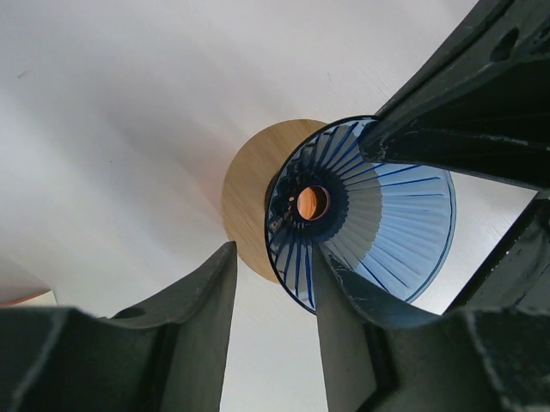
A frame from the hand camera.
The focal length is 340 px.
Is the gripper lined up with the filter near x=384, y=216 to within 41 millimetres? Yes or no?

No

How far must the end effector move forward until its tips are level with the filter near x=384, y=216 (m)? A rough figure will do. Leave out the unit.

0.04

